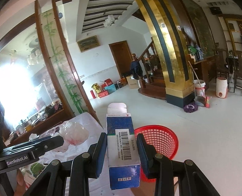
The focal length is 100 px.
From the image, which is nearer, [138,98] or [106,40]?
[138,98]

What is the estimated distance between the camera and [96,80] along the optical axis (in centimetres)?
459.8

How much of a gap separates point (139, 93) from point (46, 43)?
109.44 inches

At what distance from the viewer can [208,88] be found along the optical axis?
1941 mm

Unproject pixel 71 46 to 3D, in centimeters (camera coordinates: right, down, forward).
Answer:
(-217.6, -238.7, 387.9)

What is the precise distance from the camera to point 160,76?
9.202ft

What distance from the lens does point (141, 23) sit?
4.021 meters

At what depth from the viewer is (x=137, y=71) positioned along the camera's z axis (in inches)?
115.88

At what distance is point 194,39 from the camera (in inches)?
71.33

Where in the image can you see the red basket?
[163,140]

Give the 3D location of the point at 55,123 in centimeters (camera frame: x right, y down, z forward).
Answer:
(-74.6, 26.6, 97.8)

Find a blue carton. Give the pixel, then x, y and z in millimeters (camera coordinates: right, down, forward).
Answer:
[122,147], at (1, 50, 98)

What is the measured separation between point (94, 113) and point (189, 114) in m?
1.529

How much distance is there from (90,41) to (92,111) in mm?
4177

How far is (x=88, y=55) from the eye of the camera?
14.008 feet

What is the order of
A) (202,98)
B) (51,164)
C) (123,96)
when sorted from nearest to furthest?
(51,164) < (202,98) < (123,96)

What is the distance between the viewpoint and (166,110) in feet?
6.141

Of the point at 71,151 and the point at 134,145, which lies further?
the point at 71,151

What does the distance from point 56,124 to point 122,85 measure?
3861 mm
